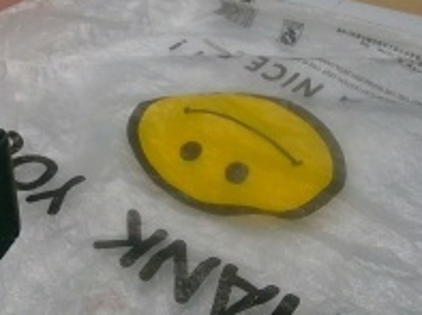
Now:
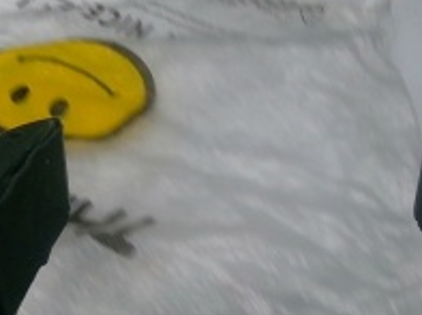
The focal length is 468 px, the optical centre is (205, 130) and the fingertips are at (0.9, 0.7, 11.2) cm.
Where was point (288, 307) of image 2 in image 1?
out of view
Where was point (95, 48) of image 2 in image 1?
[267, 105]
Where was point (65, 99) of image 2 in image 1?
[243, 163]
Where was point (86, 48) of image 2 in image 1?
[257, 104]
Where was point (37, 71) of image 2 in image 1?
[208, 127]
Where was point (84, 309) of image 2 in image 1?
out of view
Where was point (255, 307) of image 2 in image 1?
out of view
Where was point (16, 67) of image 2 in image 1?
[183, 119]
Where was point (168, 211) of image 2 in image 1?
out of view
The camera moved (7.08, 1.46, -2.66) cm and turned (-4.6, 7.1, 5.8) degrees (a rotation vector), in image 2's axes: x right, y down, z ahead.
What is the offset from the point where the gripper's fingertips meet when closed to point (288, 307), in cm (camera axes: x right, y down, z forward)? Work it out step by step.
In image 1: out of view, so can't triangulate
Depth by eye ≈ 17.7 cm
Right of the camera = (x - centre x) · depth / focal length = (288 - 205) · 17.7 / 468 = 3.1 cm
Down from the camera = (y - centre y) · depth / focal length = (307 - 130) · 17.7 / 468 = 6.7 cm
From the fingertips = (right, down, depth) - fingertips = (3.1, 6.7, 17.7) - (0.9, 0.7, 11.2) = (2.2, 6.0, 6.5) cm
Between the fingers? no
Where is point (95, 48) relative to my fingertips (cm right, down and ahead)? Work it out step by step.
In image 1: (267, 105)
Lens distortion: small
Without the rotation = (267, 105) rotated by (4.6, -7.1, -5.8) degrees = (204, 64)
Disparity in x = 204 - 95 = 109 px
Pixels from centre = 204 - 205 = -1 px
Depth = (focal length · move right - pixels from centre · move ahead) / disparity = (468 · 7.08 - (-1) · (-2.66)) / 109 = (3313.44 - 2.66) / 109 = 3310.78 / 109 = 30.4 cm
Right of the camera = (x - centre x) · depth / focal length = (95 - 205) · 30.4 / 468 = -7.1 cm
Down from the camera = (y - centre y) · depth / focal length = (48 - 130) · 30.4 / 468 = -5.3 cm
From the fingertips = (right, down, depth) - fingertips = (-7.1, -5.3, 30.4) - (0.9, 0.7, 11.2) = (-8.0, -6.0, 19.2) cm
Between the fingers? no
